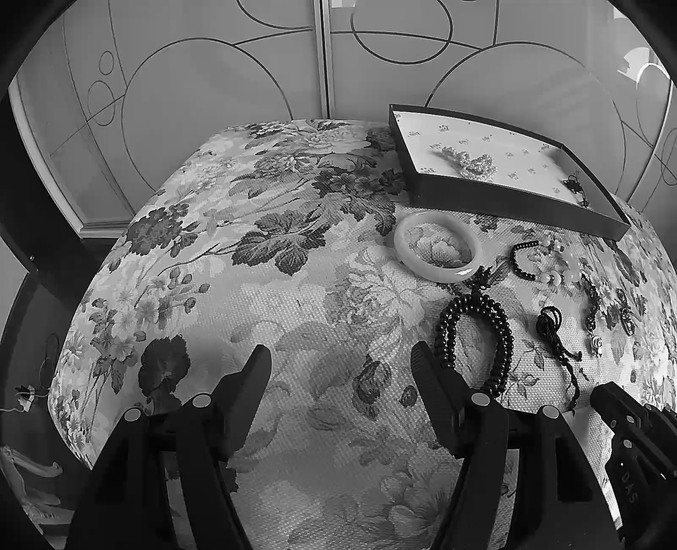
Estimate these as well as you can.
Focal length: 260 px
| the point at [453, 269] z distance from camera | 16 centimeters |
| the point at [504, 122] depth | 31 centimeters |
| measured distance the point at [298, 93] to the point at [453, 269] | 40 centimeters |
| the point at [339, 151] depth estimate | 28 centimeters |
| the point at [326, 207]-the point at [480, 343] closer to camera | the point at [480, 343] |
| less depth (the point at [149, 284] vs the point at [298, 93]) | the point at [149, 284] |
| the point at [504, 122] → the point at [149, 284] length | 54 centimeters |
